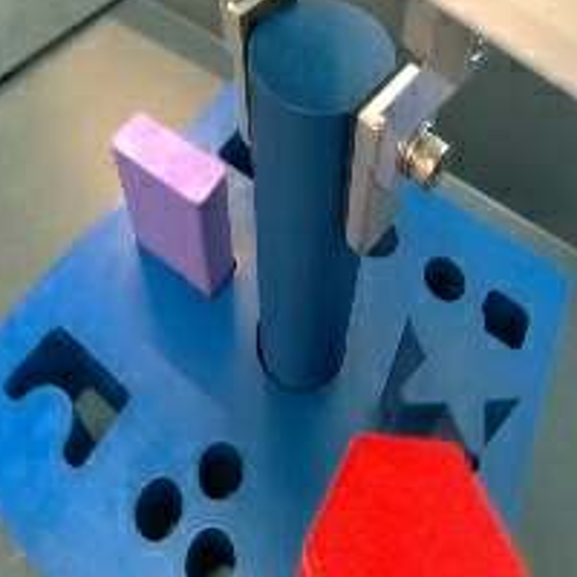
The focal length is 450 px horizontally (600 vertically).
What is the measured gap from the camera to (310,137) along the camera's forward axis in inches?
4.48

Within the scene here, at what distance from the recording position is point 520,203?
1.072 ft

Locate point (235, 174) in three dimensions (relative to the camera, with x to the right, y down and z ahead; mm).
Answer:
(-31, -50, 261)

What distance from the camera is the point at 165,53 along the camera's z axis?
1.309 feet

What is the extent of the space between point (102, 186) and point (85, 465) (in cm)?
18.2

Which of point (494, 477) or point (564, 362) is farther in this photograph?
point (564, 362)

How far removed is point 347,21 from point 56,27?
1.184 ft

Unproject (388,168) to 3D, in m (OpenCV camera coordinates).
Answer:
(0.025, -0.023, 0.114)

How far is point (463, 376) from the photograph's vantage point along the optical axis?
0.158 m

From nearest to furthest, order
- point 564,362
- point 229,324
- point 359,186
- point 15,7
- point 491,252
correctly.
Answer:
point 359,186, point 229,324, point 491,252, point 564,362, point 15,7

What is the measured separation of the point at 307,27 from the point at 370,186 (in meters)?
0.040

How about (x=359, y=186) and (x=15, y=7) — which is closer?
(x=359, y=186)

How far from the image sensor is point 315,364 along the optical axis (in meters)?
0.194

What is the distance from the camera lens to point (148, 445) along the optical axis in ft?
0.643

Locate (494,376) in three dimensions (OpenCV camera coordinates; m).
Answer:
(0.073, 0.023, 0.159)

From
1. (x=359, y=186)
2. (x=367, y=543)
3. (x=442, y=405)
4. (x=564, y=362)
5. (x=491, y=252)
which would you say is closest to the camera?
(x=367, y=543)

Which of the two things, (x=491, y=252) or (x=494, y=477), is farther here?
(x=491, y=252)

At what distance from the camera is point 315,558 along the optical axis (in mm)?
87

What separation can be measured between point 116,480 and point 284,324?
0.086 m

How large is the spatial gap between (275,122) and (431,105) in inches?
1.58

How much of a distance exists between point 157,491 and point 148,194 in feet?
0.324

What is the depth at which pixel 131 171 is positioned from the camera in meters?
0.205

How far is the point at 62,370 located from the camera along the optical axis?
238 mm
